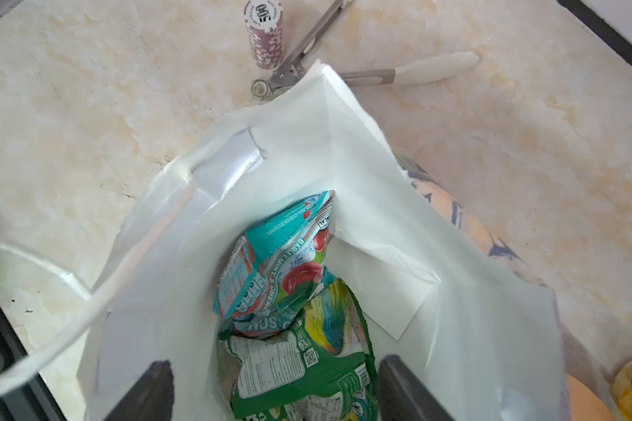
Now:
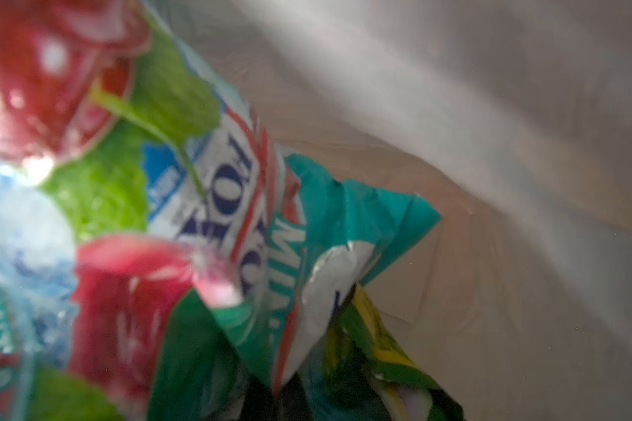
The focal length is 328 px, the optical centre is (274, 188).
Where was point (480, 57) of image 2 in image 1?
hidden
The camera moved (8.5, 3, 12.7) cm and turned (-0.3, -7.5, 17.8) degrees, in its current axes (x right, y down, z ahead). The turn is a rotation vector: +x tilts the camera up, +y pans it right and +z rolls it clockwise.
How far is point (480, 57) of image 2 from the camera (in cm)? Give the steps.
In image 1: hidden, so can't triangulate
Estimated depth ≈ 20.1 cm
